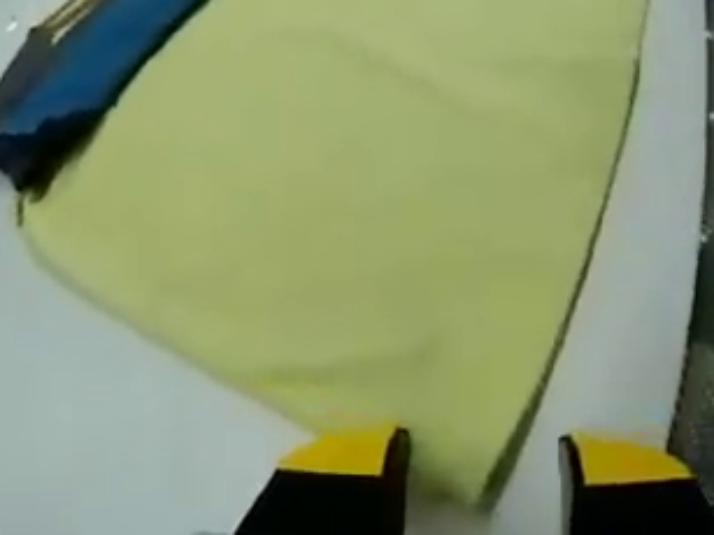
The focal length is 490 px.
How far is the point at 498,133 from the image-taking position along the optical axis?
164 millimetres

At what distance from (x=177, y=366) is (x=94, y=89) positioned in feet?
0.562

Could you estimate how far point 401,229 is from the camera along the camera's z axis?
0.511ft

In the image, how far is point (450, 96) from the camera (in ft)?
0.578

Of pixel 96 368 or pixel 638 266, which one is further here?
pixel 96 368

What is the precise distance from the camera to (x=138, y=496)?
0.139m

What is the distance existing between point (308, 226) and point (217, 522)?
99 millimetres

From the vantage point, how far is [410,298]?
14.5cm

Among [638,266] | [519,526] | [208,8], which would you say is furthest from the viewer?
[208,8]

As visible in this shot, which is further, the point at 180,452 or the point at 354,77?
the point at 354,77

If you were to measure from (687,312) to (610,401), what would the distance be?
0.121ft

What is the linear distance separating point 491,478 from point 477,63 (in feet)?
0.498

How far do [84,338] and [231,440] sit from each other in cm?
7.7

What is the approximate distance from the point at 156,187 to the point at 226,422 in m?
0.100

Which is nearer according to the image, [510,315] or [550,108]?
[510,315]

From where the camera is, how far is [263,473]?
13.3cm

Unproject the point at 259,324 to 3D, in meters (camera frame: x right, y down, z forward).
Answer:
(-0.031, 0.018, 0.153)

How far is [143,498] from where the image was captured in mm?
138

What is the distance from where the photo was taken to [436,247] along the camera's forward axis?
150 mm

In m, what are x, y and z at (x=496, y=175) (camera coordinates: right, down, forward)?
(0.046, -0.030, 0.156)

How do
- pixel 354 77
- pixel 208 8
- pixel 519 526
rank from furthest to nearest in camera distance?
pixel 208 8, pixel 354 77, pixel 519 526

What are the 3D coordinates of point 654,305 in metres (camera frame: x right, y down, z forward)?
(0.085, 0.013, 0.125)

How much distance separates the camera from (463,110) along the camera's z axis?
0.563ft
